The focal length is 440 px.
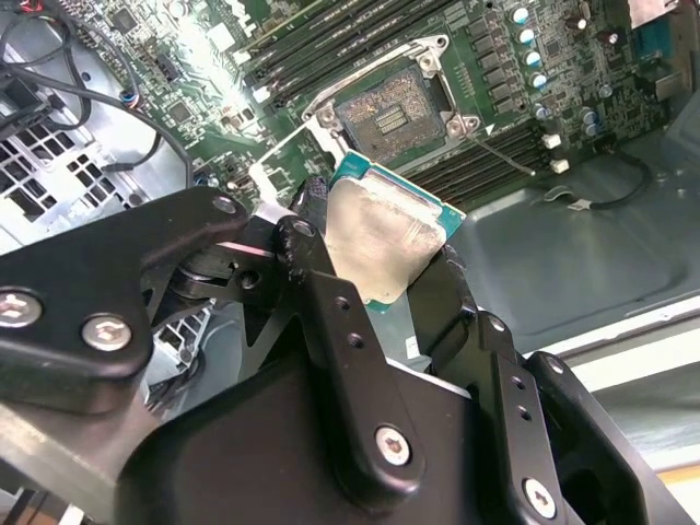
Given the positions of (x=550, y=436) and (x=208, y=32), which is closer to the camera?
(x=550, y=436)

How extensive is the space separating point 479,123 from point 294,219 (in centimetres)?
21.3

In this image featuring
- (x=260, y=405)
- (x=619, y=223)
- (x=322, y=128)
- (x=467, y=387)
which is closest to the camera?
(x=260, y=405)

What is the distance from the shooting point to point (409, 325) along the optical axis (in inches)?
10.78

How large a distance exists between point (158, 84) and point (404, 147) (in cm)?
16.6

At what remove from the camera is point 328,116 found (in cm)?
28.1

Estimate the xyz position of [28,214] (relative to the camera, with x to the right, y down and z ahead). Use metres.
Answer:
(-0.189, -0.027, 0.254)

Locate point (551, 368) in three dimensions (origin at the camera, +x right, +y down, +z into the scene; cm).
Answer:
(5.1, 2.7, 10.8)

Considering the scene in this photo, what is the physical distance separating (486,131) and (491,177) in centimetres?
3.4

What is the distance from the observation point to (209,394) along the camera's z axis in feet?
1.066

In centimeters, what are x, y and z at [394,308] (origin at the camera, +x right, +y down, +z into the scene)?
(3.1, 3.2, 29.2)

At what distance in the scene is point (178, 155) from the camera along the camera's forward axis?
0.294m

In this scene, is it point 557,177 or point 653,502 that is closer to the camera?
point 653,502

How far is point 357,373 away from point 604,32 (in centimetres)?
28.0

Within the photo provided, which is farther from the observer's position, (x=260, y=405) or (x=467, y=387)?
(x=467, y=387)

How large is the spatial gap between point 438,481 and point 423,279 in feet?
0.285

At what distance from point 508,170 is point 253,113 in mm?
180

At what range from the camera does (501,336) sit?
11.5 cm

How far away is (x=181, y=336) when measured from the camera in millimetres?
328

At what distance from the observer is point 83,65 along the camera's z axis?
28.1 centimetres

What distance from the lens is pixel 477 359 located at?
0.340ft

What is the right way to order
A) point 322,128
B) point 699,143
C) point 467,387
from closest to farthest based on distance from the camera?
point 467,387
point 699,143
point 322,128

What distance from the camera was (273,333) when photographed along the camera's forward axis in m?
0.096
